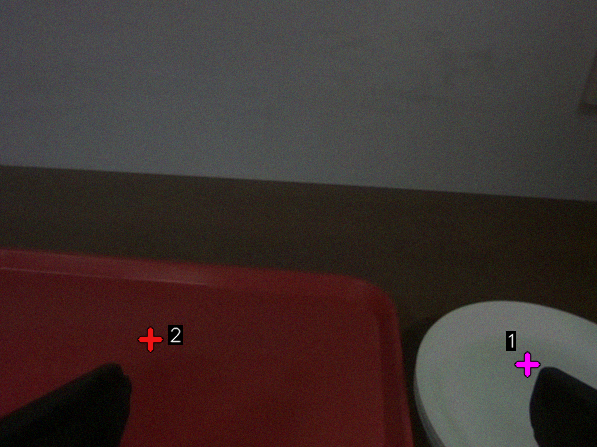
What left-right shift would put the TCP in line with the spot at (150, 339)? That's 5.6 in left.
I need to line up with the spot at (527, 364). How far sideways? Something like 6.0 in right.
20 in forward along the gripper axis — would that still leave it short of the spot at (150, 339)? no
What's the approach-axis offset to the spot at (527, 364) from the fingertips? The spot at (527, 364): 7.2 in.
